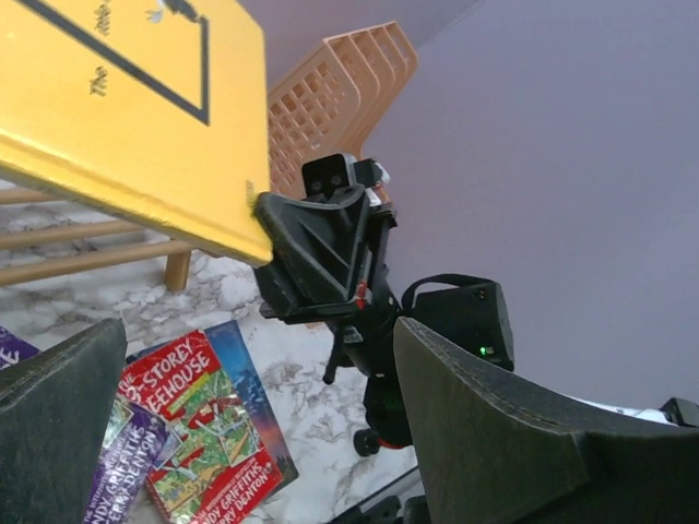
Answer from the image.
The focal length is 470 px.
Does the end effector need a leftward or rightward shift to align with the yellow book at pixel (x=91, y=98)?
In the photo, the yellow book at pixel (x=91, y=98) is found to the left of the gripper.
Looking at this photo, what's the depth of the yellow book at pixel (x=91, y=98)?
The yellow book at pixel (x=91, y=98) appears at a camera distance of 168 mm.
